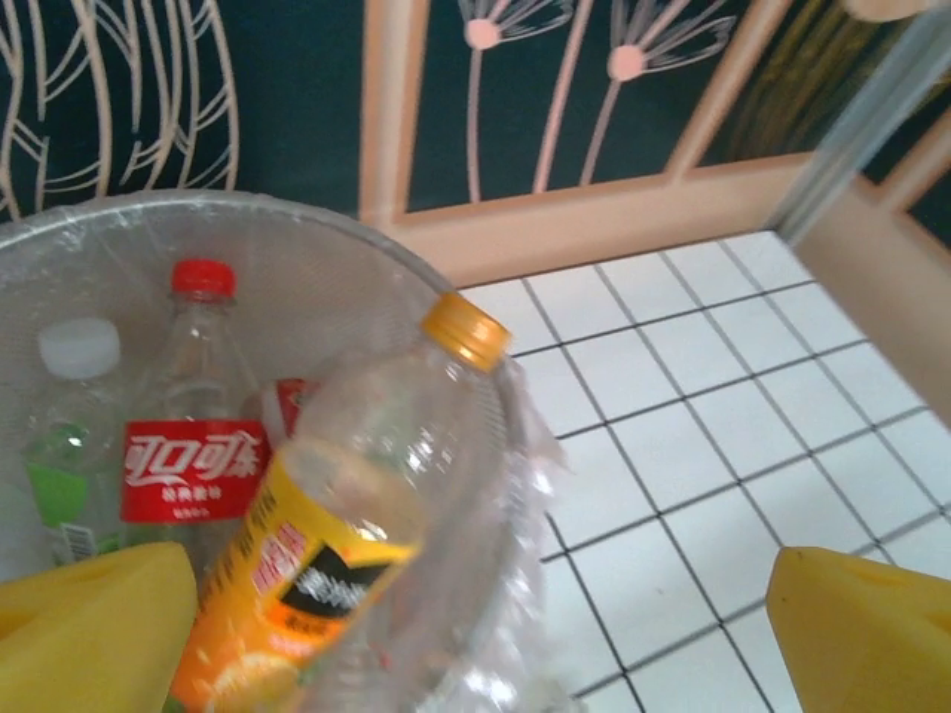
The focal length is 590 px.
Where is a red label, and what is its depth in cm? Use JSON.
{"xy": [193, 471], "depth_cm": 26.2}
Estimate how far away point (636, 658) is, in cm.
46.4
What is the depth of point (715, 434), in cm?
60.2
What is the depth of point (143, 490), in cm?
25.9
